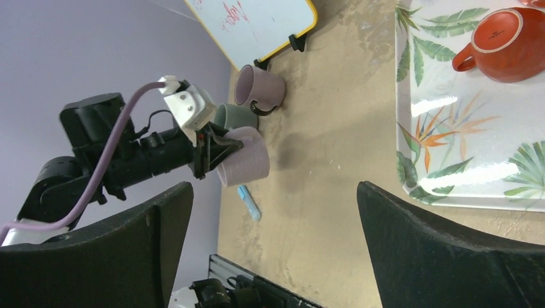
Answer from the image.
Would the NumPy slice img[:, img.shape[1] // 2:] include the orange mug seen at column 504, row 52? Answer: Yes.
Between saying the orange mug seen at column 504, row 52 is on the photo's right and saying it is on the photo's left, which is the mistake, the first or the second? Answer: The second.
